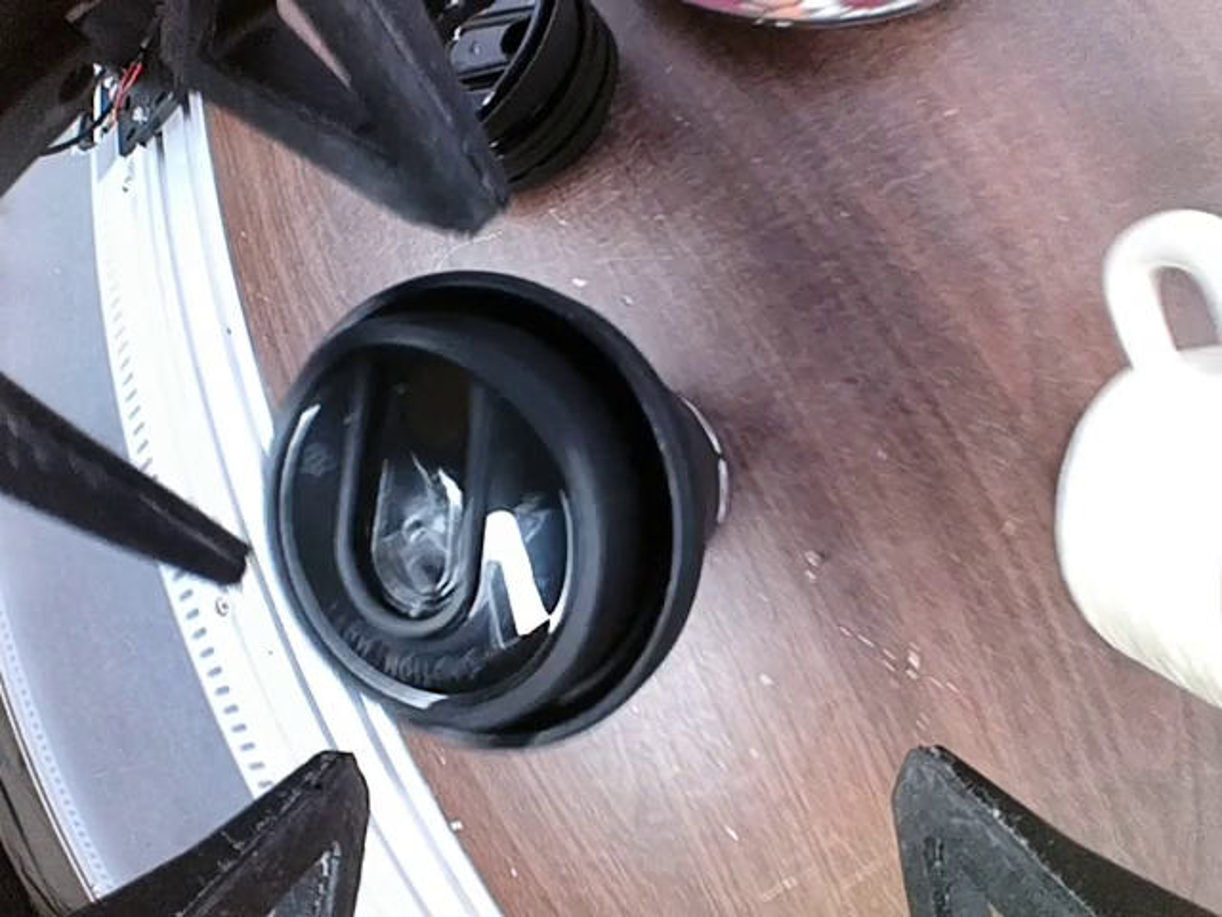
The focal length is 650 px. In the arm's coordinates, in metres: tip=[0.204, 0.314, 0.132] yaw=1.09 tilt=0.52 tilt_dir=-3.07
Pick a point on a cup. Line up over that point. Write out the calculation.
Cup: at (1138, 495)
Spot straight below the gripper: (736, 626)
Offset right in the picture ≈ 0.111 m
Offset up in the picture ≈ 0.042 m
Picture right, in the arm's axes = (cos(yaw), sin(yaw)) = (cos(1.09), sin(1.09)) = (0.462, 0.887)
Picture up, in the arm's axes = (-sin(yaw), cos(yaw)) = (-0.887, 0.462)
Move = offset right × picture right + offset up × picture up = 0.111 × (0.462, 0.887) + 0.042 × (-0.887, 0.462) = (0.014, 0.118) m
New position = tip + move = (0.204, 0.314) + (0.014, 0.118) = (0.218, 0.432) m
Distance to move = √(0.014² + 0.118²) = 0.119 m
Lined up before moving (within 0.02 m)? 0.119 ≥ 0.02, so no
